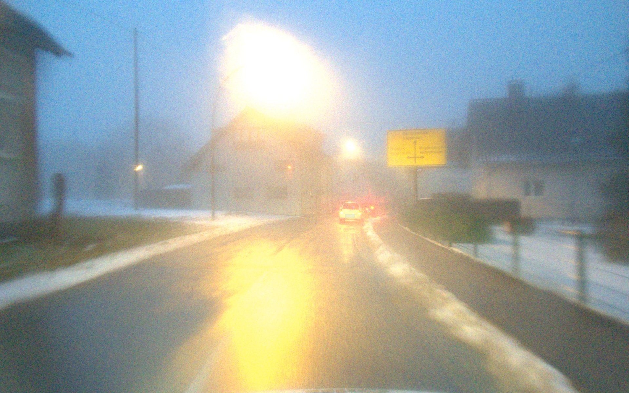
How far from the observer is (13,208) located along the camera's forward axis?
14668 mm

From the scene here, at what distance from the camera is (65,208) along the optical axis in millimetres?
14689

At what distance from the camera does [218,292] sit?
27.4ft

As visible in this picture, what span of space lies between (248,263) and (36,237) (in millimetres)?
7275

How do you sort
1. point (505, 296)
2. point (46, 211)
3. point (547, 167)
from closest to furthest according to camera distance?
point (505, 296) → point (46, 211) → point (547, 167)

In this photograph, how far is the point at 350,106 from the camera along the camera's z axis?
83.0ft

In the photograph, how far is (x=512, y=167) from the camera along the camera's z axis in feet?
117

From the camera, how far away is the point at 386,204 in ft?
83.2

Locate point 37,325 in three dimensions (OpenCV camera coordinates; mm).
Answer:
(-3359, 1503, 6301)

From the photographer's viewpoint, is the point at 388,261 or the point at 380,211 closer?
the point at 388,261

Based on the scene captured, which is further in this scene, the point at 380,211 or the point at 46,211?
the point at 380,211

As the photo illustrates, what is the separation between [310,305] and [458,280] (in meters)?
3.27

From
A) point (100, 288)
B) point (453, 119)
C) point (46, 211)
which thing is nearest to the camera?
point (100, 288)

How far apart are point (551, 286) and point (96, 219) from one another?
15.7 meters

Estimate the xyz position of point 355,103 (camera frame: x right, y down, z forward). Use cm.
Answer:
(170, -410, 2529)

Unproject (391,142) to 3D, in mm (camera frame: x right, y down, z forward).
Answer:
(3446, -2321, 25368)

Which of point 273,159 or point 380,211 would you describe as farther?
point 273,159

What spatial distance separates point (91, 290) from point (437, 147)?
19228 mm

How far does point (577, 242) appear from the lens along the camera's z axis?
7.46 meters

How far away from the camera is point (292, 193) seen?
50729mm

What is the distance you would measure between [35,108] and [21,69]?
1.09m

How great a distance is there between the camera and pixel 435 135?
980 inches

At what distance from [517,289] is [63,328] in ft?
21.6
